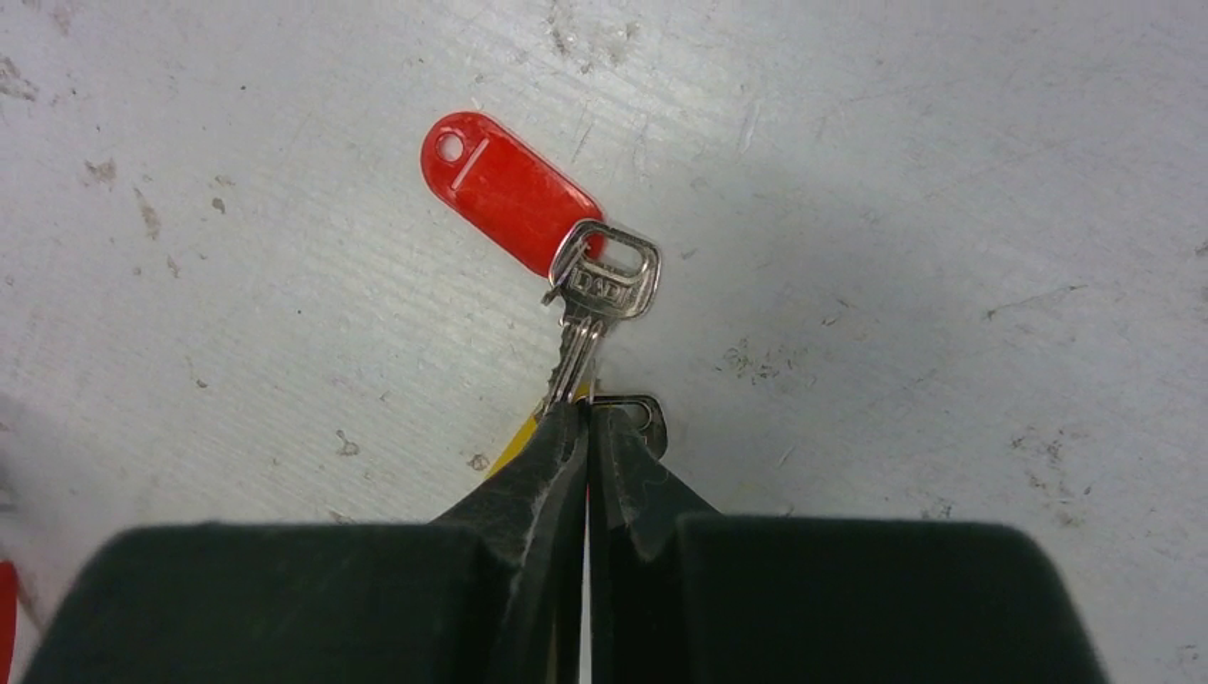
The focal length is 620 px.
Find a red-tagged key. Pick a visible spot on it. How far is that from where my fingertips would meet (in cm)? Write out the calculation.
Where the fingertips would meet: pixel (586, 417), depth ≈ 14.9 cm
Red-tagged key: pixel (509, 193), depth ≈ 14.5 cm
Forward = object depth - fingertip depth = 14.5 - 14.9 = -0.4 cm
Right of the fingertips ≈ -1.8 cm
Down from the fingertips ≈ -5.3 cm
Distance = √(forward² + right² + down²) = √((-0.4)² + (-1.8)² + (-5.3)²) = 5.6 cm
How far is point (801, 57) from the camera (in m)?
0.134
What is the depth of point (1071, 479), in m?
0.149
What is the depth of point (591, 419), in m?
0.134
